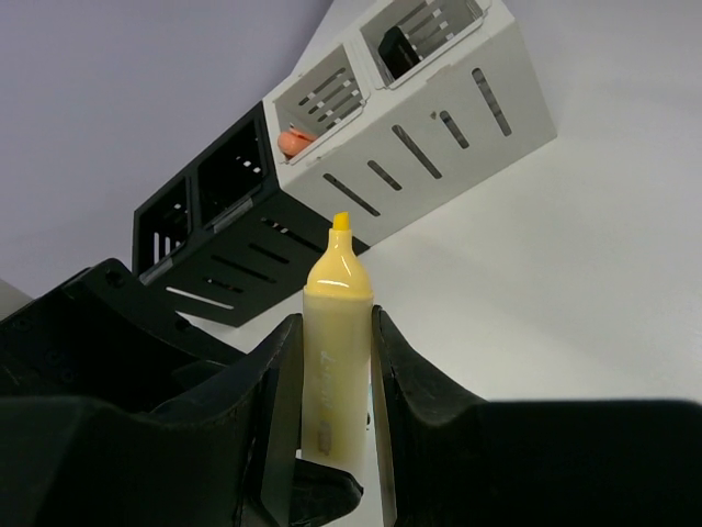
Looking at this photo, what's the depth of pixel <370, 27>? 327 mm
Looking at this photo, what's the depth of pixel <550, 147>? 349 mm
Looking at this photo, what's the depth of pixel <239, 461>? 64 mm
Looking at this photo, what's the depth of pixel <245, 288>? 422 mm
